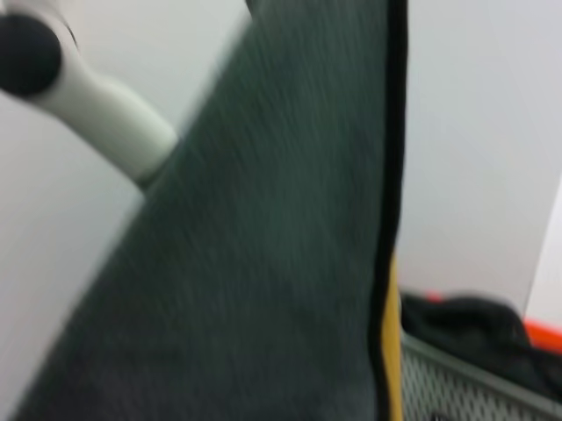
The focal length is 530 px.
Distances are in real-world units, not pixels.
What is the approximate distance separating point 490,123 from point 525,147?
64 millimetres

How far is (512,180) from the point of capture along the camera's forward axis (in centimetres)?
73.2

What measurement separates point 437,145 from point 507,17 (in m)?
0.191

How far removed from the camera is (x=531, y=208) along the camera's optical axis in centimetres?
74.3

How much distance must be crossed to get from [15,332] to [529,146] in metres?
0.698

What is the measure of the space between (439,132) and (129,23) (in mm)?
408

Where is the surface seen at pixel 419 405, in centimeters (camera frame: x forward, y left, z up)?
(46.9, -11.6, -16.9)

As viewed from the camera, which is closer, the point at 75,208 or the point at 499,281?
the point at 75,208

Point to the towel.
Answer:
(264, 264)

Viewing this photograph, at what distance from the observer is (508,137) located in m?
0.724

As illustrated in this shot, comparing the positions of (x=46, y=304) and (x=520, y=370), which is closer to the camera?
(x=520, y=370)

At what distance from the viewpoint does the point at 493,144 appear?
28.35 inches

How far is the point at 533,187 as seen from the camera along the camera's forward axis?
0.740 m

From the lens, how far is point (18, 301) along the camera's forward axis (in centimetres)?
63.3

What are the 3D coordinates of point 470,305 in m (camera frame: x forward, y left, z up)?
(0.524, -0.179, -0.092)

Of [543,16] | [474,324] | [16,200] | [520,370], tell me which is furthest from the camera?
[543,16]

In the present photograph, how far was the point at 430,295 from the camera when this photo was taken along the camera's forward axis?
0.719 meters

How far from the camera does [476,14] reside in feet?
2.279
